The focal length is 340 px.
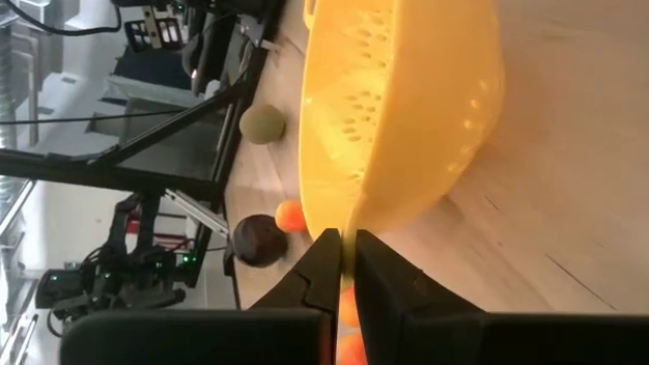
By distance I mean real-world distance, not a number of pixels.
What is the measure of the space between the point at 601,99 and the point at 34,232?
616.8cm

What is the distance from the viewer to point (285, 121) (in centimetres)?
42.9

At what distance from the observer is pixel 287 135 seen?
1.369 feet

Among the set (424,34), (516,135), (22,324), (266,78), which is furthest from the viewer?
(22,324)

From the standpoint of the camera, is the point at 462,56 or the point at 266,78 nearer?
the point at 462,56

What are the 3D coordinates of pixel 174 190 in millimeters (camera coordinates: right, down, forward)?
(-286, 15, 635)

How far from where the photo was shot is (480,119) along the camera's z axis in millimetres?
115

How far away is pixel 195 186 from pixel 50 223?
5.485 meters

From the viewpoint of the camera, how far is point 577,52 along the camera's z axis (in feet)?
0.454

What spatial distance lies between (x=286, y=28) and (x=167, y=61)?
5.313 m

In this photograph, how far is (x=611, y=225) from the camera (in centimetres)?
12.0

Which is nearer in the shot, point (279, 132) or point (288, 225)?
point (288, 225)

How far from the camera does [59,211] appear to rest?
472.8 centimetres

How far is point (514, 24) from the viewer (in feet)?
0.544

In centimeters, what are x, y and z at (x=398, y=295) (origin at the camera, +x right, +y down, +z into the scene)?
(1.5, 2.3, 6.8)

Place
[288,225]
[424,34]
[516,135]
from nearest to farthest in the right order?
1. [424,34]
2. [516,135]
3. [288,225]

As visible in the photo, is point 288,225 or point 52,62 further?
point 52,62

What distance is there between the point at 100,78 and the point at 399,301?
592.7cm

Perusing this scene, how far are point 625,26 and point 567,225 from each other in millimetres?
77

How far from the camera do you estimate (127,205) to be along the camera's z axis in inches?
34.40

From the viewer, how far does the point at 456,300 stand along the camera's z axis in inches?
2.52

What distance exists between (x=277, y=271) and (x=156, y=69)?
18.050 ft

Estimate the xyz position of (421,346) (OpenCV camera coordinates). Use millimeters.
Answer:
(17, 29, 60)
